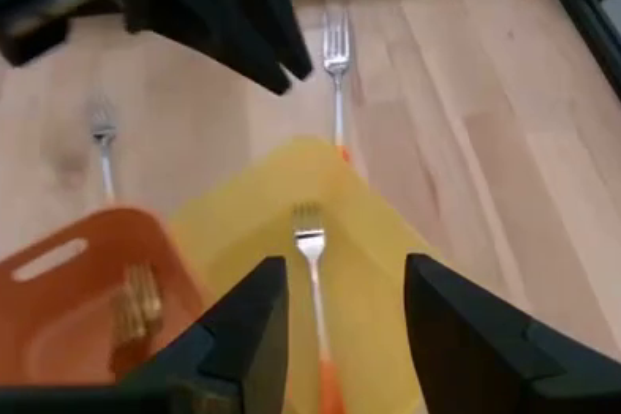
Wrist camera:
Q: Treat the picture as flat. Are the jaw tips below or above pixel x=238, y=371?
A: above
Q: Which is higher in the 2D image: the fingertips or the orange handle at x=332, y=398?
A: the fingertips
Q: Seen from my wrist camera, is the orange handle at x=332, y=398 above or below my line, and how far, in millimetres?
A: down: 182 millimeters
